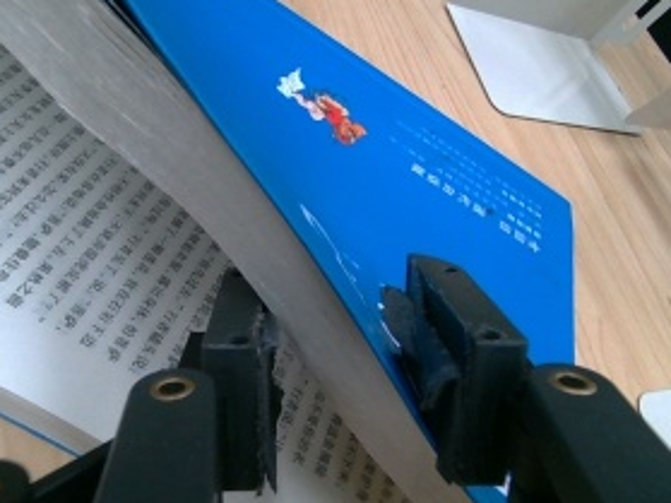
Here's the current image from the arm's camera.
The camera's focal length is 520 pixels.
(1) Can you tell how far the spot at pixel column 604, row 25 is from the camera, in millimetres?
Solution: roughly 379 mm
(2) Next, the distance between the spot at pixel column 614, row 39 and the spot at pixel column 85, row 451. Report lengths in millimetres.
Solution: roughly 417 mm
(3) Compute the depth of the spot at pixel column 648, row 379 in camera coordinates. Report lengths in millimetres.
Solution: roughly 242 mm
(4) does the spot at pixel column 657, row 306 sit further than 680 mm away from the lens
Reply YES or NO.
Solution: NO
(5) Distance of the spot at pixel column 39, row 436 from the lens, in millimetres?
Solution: roughly 124 mm
